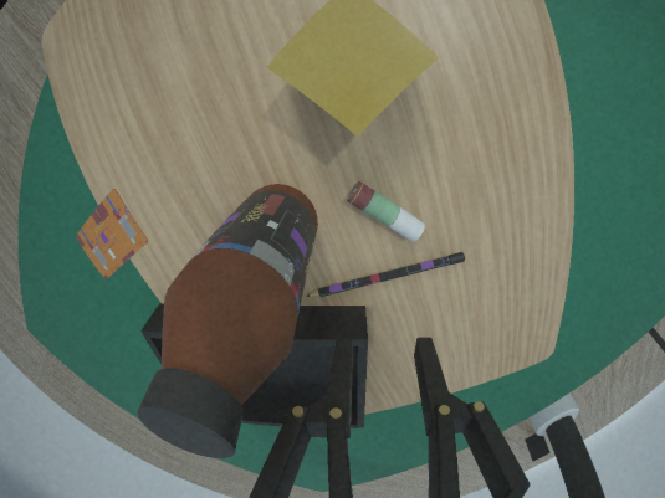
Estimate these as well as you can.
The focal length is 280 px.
Prompt: how much to nudge the hand left or right for the bottle
[m] Return JSON. Positive means right.
Response: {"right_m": -0.049}

Prompt: Does the TCP fall short of the card after 0.08 meters along its heading? Return JSON.
Response: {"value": false}

Prompt: The block: how far in front of the fingers, along the direction the hand points? [m] Return JSON.
Response: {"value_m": 0.021}

Prompt: Should the end effector go left or right so it's aligned with the block? Return JSON.
Response: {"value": "left"}

Prompt: Distance from the jaw tips to the pencil along the approach axis? [m] Return JSON.
Response: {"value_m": 0.066}

Prompt: Quick one: fingertip distance to the battery? [m] Return JSON.
Response: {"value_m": 0.078}

